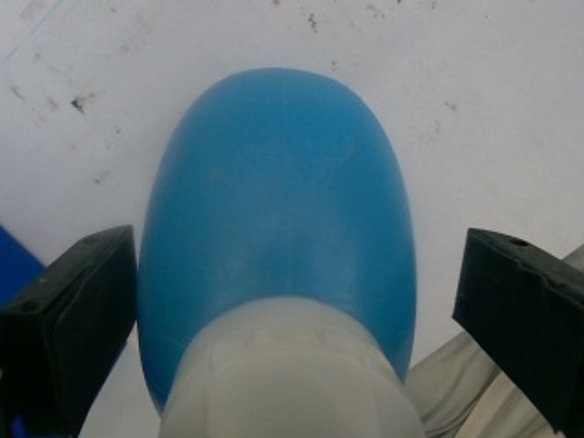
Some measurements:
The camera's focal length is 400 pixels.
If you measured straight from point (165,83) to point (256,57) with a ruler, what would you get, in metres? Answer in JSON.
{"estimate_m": 0.050}
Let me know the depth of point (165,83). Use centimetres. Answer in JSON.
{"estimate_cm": 20.6}
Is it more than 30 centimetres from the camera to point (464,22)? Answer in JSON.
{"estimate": false}
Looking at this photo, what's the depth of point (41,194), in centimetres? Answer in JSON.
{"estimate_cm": 21.4}
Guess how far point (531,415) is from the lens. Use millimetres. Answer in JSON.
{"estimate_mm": 405}
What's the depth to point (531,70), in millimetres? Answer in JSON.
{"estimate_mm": 226}
